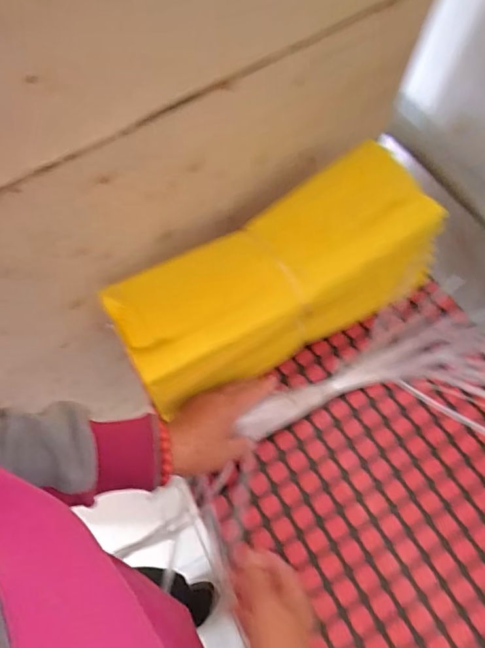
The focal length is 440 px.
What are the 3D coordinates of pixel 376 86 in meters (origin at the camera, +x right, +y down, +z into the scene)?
(0.164, -0.290, 0.542)

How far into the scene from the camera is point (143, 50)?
0.258m

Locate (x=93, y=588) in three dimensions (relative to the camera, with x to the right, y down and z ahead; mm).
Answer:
(-78, 138, 231)

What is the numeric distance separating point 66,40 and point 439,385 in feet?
1.614

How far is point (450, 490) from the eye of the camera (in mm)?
472

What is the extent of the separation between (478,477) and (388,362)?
0.500 ft

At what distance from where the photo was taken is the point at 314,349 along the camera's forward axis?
554 millimetres

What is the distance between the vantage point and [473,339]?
1.786 feet

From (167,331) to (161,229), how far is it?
5.84 inches

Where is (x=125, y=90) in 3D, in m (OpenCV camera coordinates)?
(-0.079, -0.158, 0.299)

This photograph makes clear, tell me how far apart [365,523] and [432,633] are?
0.107m

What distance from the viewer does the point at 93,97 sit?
29.1 cm

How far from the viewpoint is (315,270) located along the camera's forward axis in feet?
1.536

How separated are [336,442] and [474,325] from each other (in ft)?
0.771

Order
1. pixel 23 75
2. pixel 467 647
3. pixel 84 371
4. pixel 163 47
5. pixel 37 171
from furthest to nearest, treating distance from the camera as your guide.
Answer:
pixel 84 371 > pixel 467 647 > pixel 37 171 > pixel 163 47 > pixel 23 75

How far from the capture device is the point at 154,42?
261mm

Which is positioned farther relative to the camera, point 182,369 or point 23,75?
point 182,369

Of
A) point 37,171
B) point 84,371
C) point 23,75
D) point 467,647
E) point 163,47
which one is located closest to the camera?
point 23,75

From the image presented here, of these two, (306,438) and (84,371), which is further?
(84,371)

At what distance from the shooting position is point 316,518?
46.3 cm

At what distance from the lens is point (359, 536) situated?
457 mm

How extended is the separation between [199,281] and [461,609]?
40.2cm

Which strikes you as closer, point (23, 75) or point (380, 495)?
point (23, 75)
